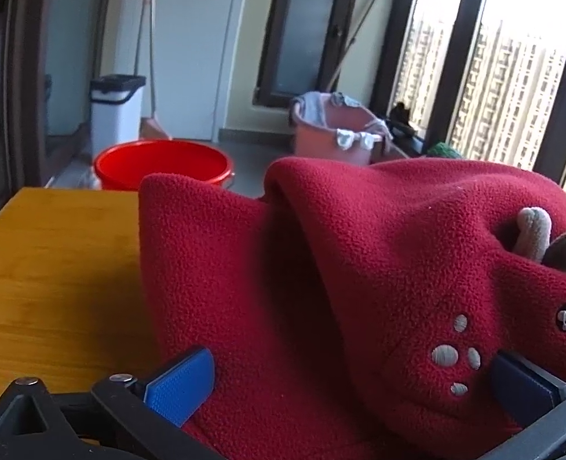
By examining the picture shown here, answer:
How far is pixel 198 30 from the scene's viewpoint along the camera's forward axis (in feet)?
6.895

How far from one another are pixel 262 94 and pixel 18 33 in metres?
1.466

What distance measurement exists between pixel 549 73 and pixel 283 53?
57.98 inches

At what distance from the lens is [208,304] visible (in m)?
0.174

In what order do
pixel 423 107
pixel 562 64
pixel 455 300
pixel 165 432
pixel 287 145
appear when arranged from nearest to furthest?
pixel 165 432 → pixel 455 300 → pixel 562 64 → pixel 423 107 → pixel 287 145

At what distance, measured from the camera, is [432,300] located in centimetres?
14.5

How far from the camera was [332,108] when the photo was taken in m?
2.164

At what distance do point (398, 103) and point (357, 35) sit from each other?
0.478m

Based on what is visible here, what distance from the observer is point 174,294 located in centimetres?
17.6

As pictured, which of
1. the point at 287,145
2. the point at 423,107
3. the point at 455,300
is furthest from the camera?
the point at 287,145

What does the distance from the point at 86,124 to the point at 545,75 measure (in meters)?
2.071

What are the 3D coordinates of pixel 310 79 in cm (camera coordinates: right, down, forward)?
(13.6, -85.3, 236.5)

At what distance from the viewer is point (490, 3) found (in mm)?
1471

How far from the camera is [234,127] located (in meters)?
2.418

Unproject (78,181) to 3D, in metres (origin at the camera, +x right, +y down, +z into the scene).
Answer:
(-0.825, -0.195, 1.596)

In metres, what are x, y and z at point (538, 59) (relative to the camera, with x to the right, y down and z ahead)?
(0.860, -0.610, 1.231)

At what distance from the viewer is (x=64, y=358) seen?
0.659ft

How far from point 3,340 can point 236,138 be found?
229.9 centimetres

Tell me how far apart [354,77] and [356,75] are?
0.019 meters

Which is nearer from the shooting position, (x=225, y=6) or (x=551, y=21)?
(x=551, y=21)

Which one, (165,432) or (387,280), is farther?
(387,280)

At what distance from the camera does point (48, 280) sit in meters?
0.255
